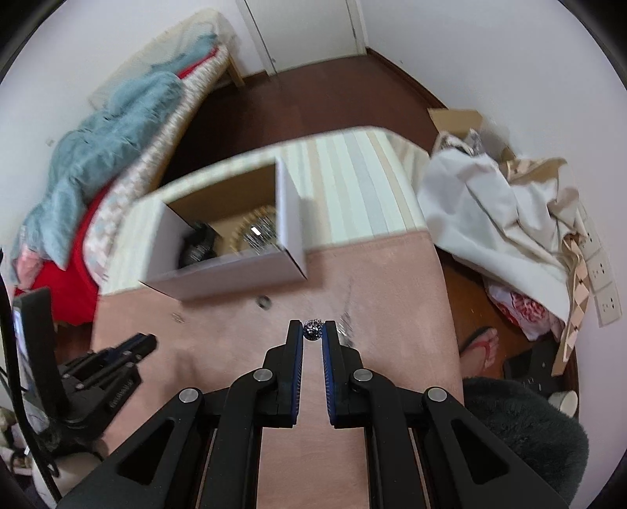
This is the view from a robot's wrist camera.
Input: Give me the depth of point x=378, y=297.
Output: 9.1 inches from the camera.
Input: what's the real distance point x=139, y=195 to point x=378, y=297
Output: I'd say 26.0 inches.
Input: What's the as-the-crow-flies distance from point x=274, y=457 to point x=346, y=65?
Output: Somewhere around 88.8 inches.
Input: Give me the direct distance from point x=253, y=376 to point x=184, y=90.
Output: 50.6 inches
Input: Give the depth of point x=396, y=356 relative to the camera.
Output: Approximately 8.0 inches.
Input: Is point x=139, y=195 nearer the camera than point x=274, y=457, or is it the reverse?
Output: Point x=274, y=457 sits closer.
